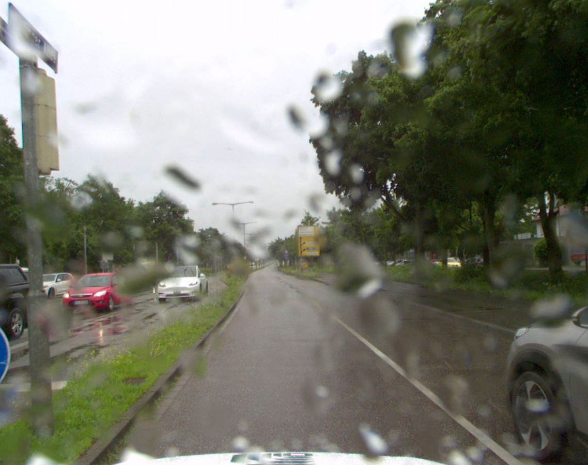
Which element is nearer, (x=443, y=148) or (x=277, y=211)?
(x=443, y=148)

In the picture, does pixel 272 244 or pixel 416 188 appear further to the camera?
pixel 272 244

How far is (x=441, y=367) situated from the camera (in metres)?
7.38

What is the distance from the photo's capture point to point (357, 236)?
51.3 m

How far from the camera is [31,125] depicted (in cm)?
406

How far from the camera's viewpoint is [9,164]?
52.4 meters

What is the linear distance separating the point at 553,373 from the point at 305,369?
12.8ft

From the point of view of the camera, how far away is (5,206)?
49181 millimetres

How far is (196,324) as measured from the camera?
10648mm

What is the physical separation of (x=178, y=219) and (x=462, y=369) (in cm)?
6125

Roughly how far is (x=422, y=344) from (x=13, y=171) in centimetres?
5409

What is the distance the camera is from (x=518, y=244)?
6138 cm

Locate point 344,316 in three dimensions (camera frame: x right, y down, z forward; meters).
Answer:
(1.41, 2.41, 14.53)

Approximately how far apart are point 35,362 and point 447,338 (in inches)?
336

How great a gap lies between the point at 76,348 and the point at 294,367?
4398 mm

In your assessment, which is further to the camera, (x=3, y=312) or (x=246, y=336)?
(x=246, y=336)

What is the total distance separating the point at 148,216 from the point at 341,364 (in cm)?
6216

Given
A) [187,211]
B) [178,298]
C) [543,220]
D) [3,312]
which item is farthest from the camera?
[187,211]

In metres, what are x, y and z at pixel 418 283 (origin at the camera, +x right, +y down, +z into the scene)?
(7.04, 2.94, 29.30)

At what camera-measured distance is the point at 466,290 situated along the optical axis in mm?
22091

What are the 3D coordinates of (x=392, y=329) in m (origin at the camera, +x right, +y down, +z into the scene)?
(2.22, 2.21, 11.53)

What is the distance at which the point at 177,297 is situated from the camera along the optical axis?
2198 centimetres

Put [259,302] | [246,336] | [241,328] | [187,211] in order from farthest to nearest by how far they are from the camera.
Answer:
[187,211]
[259,302]
[241,328]
[246,336]
